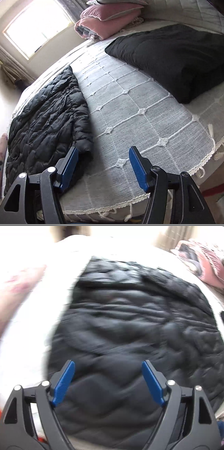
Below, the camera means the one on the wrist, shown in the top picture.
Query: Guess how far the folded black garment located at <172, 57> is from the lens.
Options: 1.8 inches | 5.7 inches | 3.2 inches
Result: 5.7 inches
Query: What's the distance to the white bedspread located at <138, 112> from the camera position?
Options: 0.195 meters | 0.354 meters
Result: 0.195 meters
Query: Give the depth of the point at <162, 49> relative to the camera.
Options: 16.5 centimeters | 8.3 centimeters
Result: 16.5 centimeters
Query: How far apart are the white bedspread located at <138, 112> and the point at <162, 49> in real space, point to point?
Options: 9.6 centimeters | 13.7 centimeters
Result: 13.7 centimeters
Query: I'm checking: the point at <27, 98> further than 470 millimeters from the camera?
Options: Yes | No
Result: Yes
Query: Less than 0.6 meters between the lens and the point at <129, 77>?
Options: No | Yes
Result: Yes
